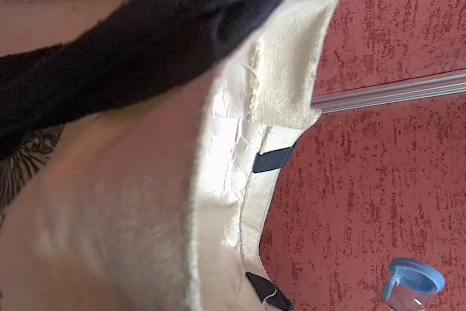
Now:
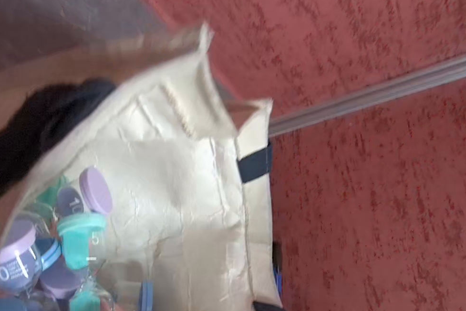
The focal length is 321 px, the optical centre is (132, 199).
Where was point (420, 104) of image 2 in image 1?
[409, 113]
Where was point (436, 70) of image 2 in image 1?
[430, 82]
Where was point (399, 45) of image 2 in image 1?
[405, 49]
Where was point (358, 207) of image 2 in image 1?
[336, 205]
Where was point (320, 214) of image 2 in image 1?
[298, 207]
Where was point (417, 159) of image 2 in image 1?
[397, 166]
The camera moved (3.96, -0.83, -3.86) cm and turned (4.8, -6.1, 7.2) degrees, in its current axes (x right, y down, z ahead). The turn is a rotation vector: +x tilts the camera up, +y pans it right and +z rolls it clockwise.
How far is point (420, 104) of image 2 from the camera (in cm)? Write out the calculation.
Same point in image 1: (409, 113)
Lens distortion: small, but non-square pixels can throw off triangulation
Depth by eye ≈ 74.2 cm
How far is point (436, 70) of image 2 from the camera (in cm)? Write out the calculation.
Same point in image 1: (430, 82)
Lens distortion: small, but non-square pixels can throw off triangulation
Depth by eye ≈ 70.7 cm
